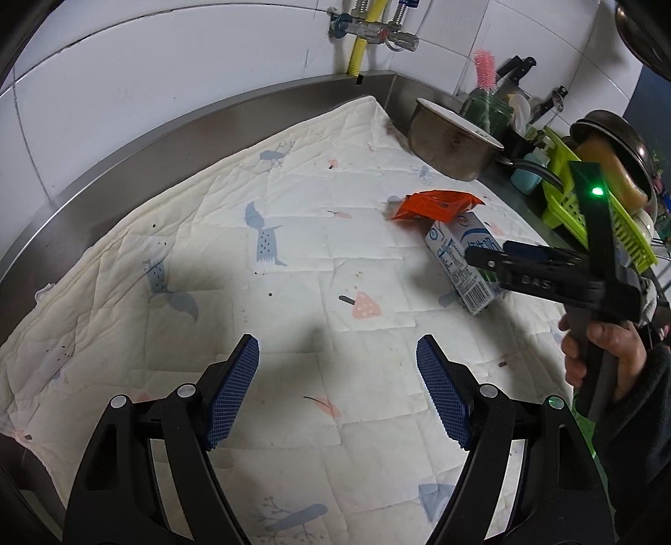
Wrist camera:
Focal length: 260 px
Pixel (443, 211) is more remote from the camera than pixel (421, 458) by 8.9 centimetres.
The depth of pixel (409, 192) is 34.9 centimetres.
Of the two, pixel (348, 417) and pixel (460, 170), the one nearest the camera is pixel (348, 417).
The camera sees pixel (161, 386) at a depth of 14.9 centimetres.
Measured from the camera, pixel (404, 94) is 47.5 centimetres away.
